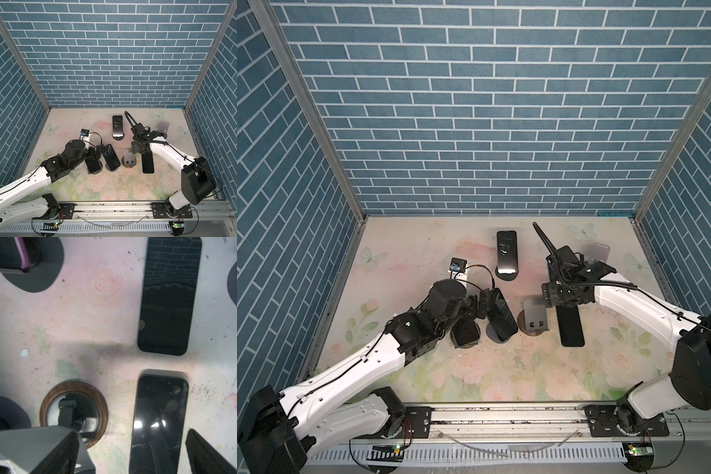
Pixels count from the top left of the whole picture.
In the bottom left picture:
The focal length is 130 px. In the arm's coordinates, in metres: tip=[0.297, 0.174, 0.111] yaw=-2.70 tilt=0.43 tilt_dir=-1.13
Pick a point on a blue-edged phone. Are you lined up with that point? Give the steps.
Blue-edged phone: pixel (169, 296)
Spot straight below the gripper: (128, 395)
Gap right in the picture ≈ 0.054 m
Gap up in the picture ≈ 0.127 m
Picture right, in the arm's axes = (cos(yaw), sin(yaw)) = (cos(-2.70), sin(-2.70)) = (-0.904, -0.427)
Picture up, in the arm's axes = (-sin(yaw), cos(yaw)) = (0.427, -0.904)
Move = gap right × picture right + gap up × picture up = 0.054 × (-0.904, -0.427) + 0.127 × (0.427, -0.904) = (0.005, -0.138) m
Goal = tip + move = (0.297, 0.174) + (0.005, -0.138) = (0.302, 0.036) m
Distance to move = √(0.005² + (-0.138)²) = 0.138 m
Lined up (within 0.02 m)? 0.138 ≥ 0.02, so no
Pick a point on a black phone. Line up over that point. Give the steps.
Black phone: pixel (160, 421)
Spot straight below the gripper: (128, 395)
Gap right in the picture ≈ 0.044 m
Gap up in the picture ≈ -0.033 m
Picture right, in the arm's axes = (cos(yaw), sin(yaw)) = (cos(-2.70), sin(-2.70)) = (-0.904, -0.427)
Picture up, in the arm's axes = (-sin(yaw), cos(yaw)) = (0.427, -0.904)
Move = gap right × picture right + gap up × picture up = 0.044 × (-0.904, -0.427) + (-0.033) × (0.427, -0.904) = (-0.054, 0.011) m
Goal = tip + move = (0.297, 0.174) + (-0.054, 0.011) = (0.243, 0.185) m
Distance to move = √((-0.054)² + 0.011²) = 0.055 m
Lined up before moving (within 0.02 m)? 0.055 ≥ 0.02, so no
